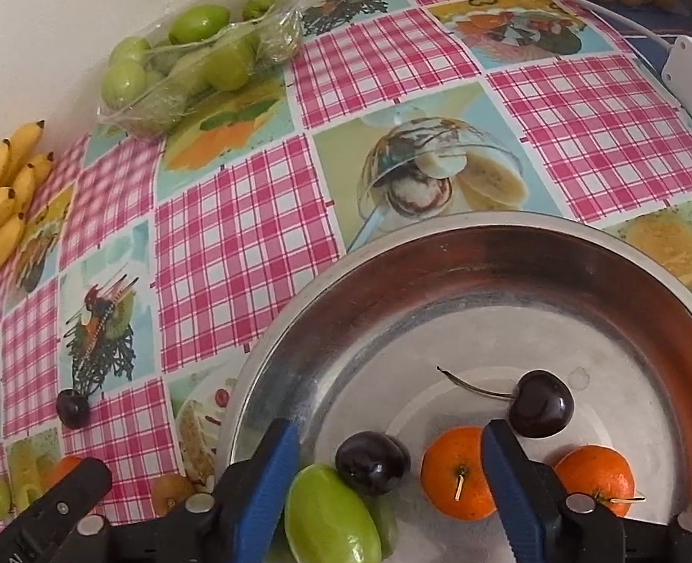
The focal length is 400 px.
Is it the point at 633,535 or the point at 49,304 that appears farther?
the point at 49,304

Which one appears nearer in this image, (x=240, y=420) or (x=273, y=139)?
(x=240, y=420)

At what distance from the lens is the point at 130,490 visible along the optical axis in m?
0.19

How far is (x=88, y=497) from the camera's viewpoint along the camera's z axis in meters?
0.12

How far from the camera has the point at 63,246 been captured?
0.30 meters

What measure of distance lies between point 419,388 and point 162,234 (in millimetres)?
200

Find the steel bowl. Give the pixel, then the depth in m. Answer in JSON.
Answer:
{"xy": [673, 351], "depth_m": 0.126}

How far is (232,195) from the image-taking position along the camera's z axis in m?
0.25

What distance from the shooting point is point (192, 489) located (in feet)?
0.57

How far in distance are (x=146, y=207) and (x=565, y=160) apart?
0.28 meters

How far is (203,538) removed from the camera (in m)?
0.06

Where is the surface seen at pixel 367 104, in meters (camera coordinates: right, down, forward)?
(0.012, -0.117, 0.242)

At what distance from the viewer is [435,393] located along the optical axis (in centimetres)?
16.7

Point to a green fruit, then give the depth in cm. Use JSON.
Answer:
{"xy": [332, 535], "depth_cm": 12.7}

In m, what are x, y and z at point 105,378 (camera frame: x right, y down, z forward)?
(-0.167, 0.061, 0.229)

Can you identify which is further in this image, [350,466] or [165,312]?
[165,312]

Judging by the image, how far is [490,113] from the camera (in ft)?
0.70

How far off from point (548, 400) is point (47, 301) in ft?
1.25

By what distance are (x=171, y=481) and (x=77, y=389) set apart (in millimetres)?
132
